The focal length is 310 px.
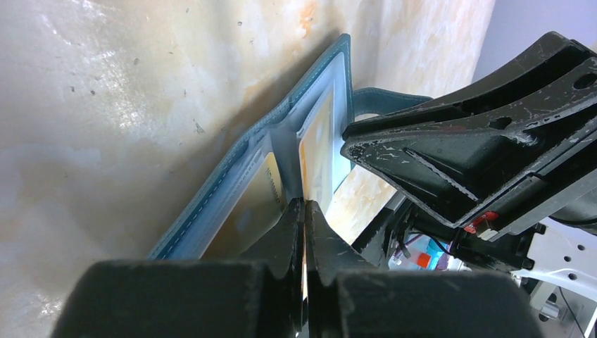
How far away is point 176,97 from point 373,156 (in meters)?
0.113

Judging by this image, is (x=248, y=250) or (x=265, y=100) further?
(x=265, y=100)

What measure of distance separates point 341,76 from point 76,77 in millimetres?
119

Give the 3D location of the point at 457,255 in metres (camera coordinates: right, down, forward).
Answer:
(0.205, 0.115, 0.403)

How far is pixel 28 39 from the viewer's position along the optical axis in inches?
2.58

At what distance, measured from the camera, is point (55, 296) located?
0.088 m

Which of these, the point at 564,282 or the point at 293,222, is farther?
the point at 564,282

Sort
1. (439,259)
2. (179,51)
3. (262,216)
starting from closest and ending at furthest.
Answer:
1. (179,51)
2. (262,216)
3. (439,259)

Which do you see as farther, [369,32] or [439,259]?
[439,259]

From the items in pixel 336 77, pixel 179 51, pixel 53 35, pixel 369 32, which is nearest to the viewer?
pixel 53 35

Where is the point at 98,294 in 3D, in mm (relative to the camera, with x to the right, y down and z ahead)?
(-21, 13, 31)

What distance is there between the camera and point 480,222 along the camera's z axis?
0.173 metres

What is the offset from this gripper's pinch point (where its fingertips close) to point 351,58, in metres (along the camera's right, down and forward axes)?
(0.029, -0.085, 0.031)

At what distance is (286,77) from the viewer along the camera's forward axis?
0.138 metres

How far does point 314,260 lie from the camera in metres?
0.077

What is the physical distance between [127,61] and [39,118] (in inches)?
1.00

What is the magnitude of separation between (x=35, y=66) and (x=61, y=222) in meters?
0.041

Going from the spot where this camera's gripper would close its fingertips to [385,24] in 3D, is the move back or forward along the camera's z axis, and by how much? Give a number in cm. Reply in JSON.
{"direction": "forward", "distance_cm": 5.2}

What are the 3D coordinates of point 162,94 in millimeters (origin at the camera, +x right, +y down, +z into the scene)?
(-44, -23, 94)

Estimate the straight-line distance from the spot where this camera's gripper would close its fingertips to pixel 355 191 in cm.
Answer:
12.0

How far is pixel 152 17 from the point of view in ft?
0.276

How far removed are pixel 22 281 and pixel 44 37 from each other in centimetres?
6.3

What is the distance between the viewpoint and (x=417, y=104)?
193mm

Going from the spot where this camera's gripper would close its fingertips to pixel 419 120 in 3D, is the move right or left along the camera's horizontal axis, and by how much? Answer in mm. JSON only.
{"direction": "right", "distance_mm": 67}

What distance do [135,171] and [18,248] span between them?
33 mm

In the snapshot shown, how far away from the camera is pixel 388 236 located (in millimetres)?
396

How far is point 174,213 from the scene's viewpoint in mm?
114
